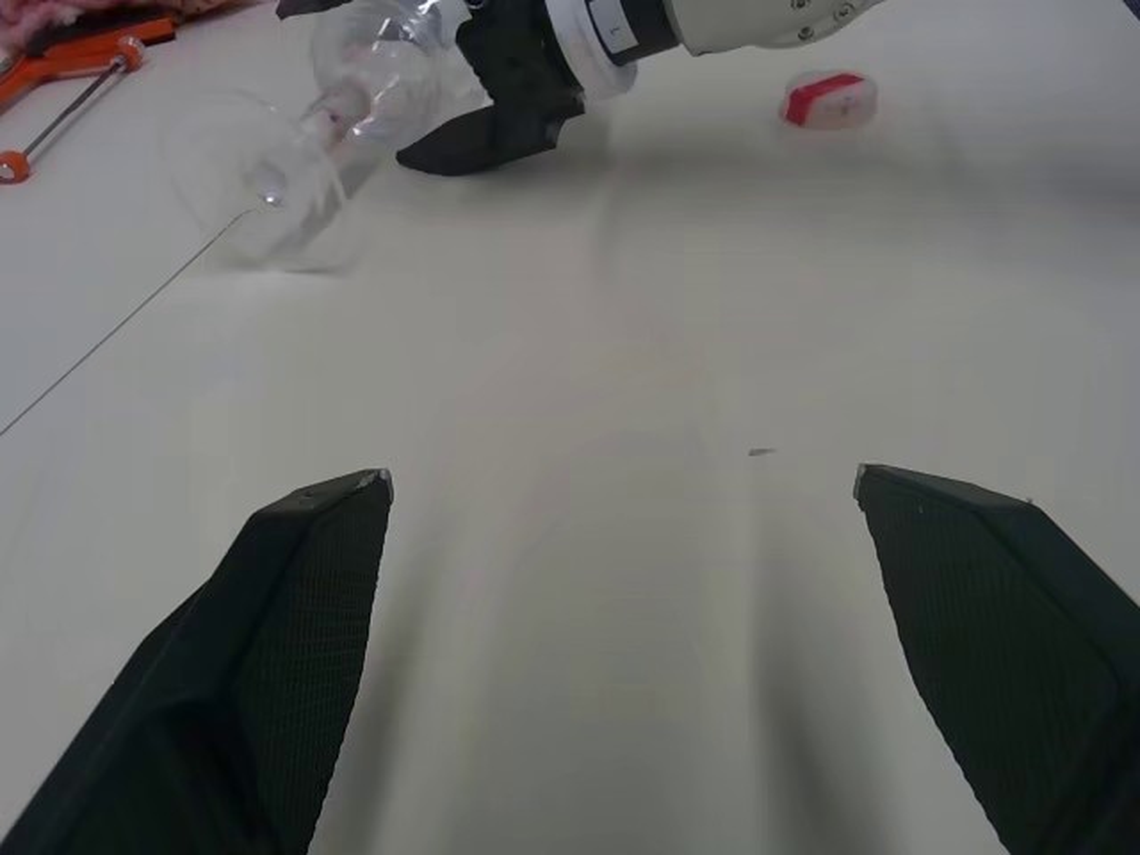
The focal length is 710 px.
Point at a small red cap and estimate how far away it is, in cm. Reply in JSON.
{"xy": [829, 100], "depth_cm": 30.3}
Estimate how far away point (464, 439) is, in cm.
19.4
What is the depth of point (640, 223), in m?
0.266
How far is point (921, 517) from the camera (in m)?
0.086
